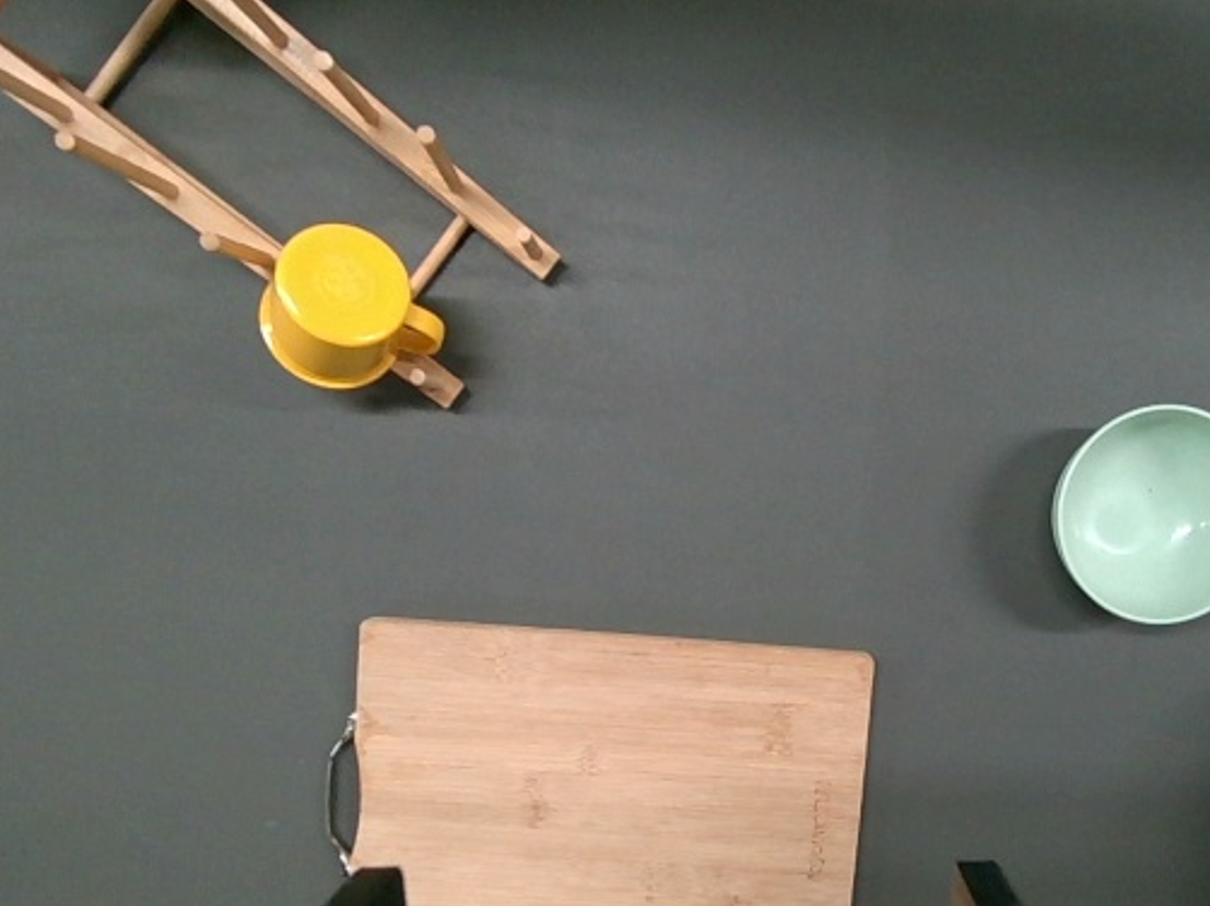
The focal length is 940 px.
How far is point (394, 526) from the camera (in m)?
0.604
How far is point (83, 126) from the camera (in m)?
0.501
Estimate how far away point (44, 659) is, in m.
0.599
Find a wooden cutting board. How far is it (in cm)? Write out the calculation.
Position in the image: (608, 813)
Edge pixels: (363, 796), (856, 830)
Apparent size = √((856 − 363)² + (830 − 796)²) = 494 px
Physical size ≈ 32.5 cm
Depth = focal length × physical size / apparent size = 940 × 32.5 / 494 = 61.8 cm
